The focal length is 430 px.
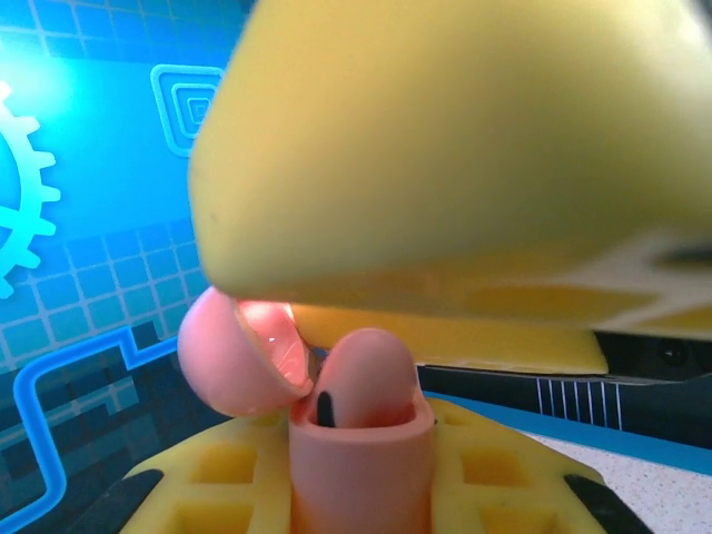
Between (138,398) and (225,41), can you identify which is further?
(225,41)

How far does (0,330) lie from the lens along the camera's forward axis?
0.41 meters

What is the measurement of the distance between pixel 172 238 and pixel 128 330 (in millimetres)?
122

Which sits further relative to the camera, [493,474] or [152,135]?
[152,135]

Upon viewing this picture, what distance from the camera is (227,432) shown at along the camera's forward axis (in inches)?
2.78

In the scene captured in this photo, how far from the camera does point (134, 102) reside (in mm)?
510

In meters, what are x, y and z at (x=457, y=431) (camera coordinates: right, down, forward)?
(0.017, 0.027, 0.072)

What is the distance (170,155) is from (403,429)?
1.841 feet

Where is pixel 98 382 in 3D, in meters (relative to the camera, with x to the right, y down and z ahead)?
(-0.285, 0.128, 0.474)

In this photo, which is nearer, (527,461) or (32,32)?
(527,461)

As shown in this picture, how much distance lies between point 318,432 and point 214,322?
0.02m

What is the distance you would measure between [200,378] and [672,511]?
586mm

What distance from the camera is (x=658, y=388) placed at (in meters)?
0.57

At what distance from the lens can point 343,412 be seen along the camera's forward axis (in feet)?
0.20

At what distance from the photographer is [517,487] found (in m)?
0.06

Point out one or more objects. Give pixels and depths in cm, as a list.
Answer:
- pink charging case (358, 467): 5.7 cm

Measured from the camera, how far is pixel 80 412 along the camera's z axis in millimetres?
461

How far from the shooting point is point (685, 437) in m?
0.56
